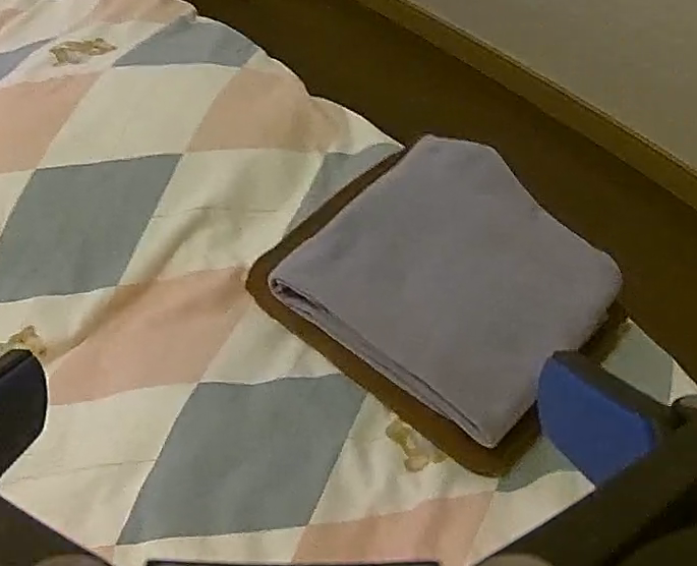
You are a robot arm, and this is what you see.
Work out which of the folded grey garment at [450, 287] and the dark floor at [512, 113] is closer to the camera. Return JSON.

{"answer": "folded grey garment"}

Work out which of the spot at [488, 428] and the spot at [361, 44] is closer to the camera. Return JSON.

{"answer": "spot at [488, 428]"}

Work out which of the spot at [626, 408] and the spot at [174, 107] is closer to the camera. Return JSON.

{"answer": "spot at [626, 408]"}

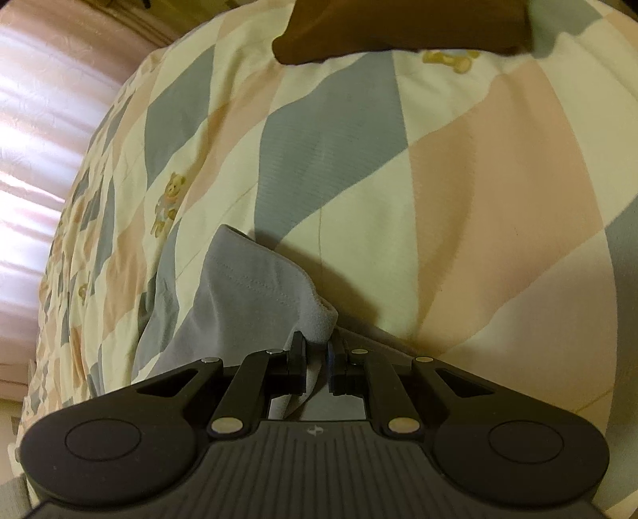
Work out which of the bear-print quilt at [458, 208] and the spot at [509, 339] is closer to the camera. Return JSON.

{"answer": "spot at [509, 339]"}

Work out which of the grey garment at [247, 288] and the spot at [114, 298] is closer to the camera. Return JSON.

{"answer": "grey garment at [247, 288]"}

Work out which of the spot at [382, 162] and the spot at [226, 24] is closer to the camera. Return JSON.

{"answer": "spot at [382, 162]"}

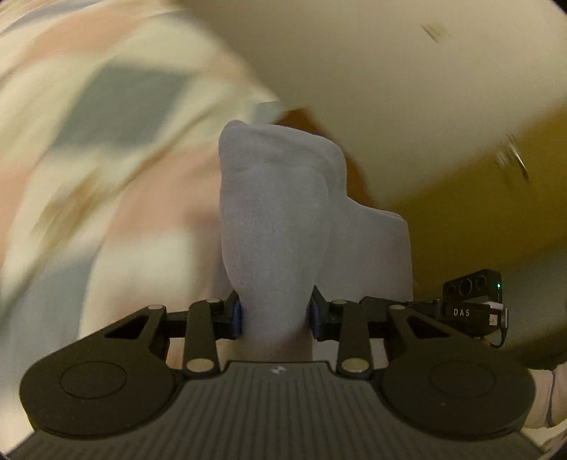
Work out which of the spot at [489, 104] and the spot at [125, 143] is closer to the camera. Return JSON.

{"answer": "spot at [125, 143]"}

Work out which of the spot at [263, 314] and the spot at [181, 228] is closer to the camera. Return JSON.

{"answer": "spot at [263, 314]"}

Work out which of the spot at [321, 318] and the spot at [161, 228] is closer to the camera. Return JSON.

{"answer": "spot at [321, 318]"}

